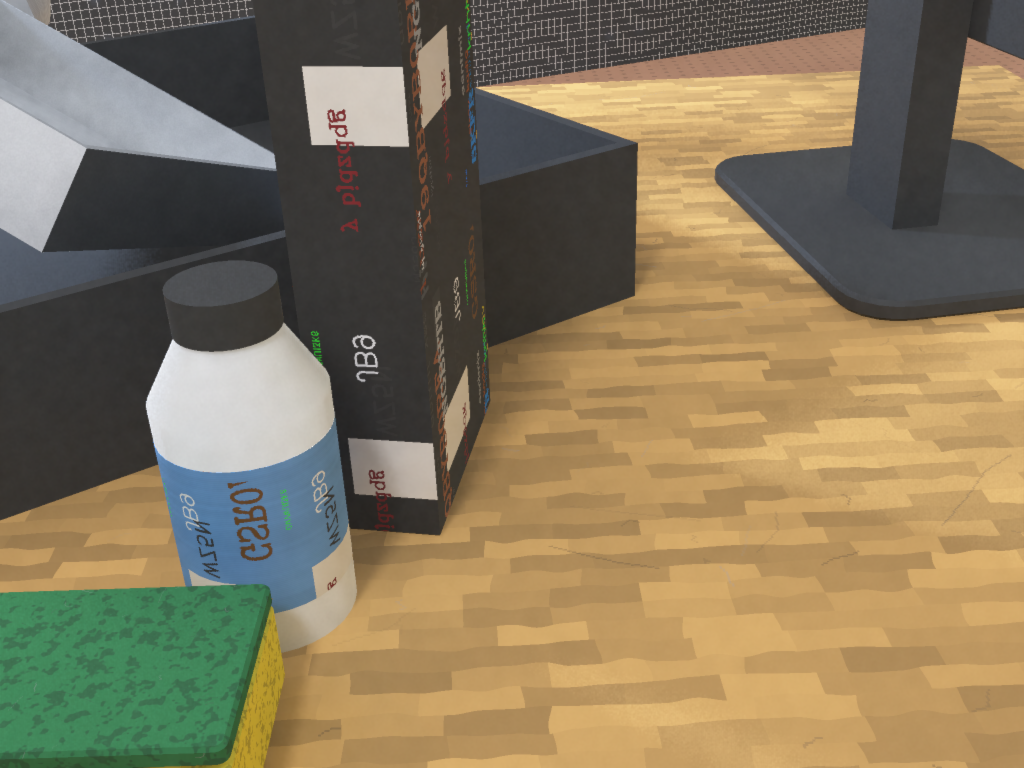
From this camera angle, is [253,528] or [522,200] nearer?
[253,528]

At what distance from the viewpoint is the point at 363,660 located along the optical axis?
328 mm

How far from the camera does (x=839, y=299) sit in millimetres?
520

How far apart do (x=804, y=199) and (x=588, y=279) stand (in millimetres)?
169

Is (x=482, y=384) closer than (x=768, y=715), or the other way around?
(x=768, y=715)

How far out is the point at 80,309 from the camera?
0.384 m

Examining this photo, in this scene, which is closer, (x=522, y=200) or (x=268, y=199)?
(x=522, y=200)

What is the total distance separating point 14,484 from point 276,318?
15.3 centimetres

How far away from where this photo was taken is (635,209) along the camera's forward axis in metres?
0.519

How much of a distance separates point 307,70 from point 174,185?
174 mm

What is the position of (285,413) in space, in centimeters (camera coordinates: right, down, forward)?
(-6.0, 0.8, 30.0)

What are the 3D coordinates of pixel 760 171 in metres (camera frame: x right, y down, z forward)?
(0.146, -0.124, 0.661)

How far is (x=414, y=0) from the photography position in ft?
1.019

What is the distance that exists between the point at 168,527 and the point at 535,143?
0.890 feet

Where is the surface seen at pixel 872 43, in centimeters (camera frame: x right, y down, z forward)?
(18.3, -17.3, 57.4)

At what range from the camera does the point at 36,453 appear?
0.394m

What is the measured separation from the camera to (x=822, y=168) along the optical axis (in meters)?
0.662

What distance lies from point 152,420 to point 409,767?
114 mm

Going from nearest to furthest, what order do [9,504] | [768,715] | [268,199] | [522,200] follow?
[768,715] → [9,504] → [522,200] → [268,199]

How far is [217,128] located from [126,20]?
9.311 feet

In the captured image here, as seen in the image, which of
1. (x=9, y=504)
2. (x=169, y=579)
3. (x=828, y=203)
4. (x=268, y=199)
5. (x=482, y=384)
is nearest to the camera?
(x=169, y=579)

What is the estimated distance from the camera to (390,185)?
0.320 m

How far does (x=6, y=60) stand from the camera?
24.39 inches
